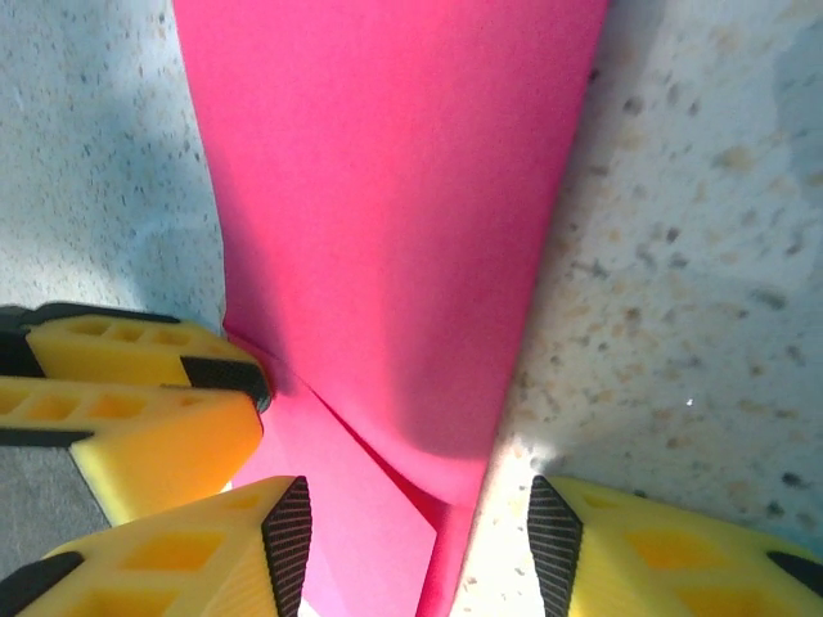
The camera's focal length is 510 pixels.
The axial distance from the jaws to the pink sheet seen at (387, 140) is 3 cm.
